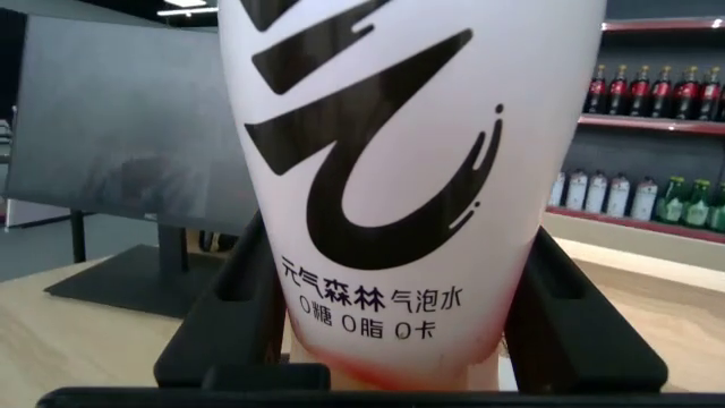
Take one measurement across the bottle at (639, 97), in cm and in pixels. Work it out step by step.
Actual span ≈ 20.2 cm
Edges: (639, 71), (639, 116)
Span in pixels = 116 - 71 = 45 px
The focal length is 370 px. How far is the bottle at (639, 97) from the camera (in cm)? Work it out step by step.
Depth = focal length * actual span / span in pixels = 370 * 20.2 / 45 = 166.1 cm
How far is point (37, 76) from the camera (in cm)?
54.4
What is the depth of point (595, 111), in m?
1.654
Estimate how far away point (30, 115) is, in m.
0.545
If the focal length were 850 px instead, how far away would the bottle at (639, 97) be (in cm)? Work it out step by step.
Depth = focal length * actual span / span in pixels = 850 * 20.2 / 45 = 381.6 cm
